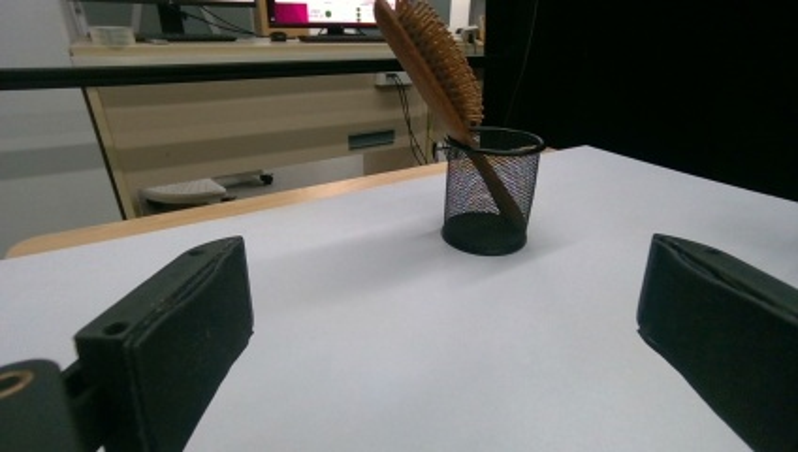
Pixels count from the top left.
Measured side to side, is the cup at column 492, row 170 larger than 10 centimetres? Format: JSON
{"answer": false}
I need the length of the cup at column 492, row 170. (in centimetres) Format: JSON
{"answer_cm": 12.6}
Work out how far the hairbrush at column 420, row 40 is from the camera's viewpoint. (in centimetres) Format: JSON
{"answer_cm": 29.9}
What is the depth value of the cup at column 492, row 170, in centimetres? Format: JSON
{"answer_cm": 33.7}
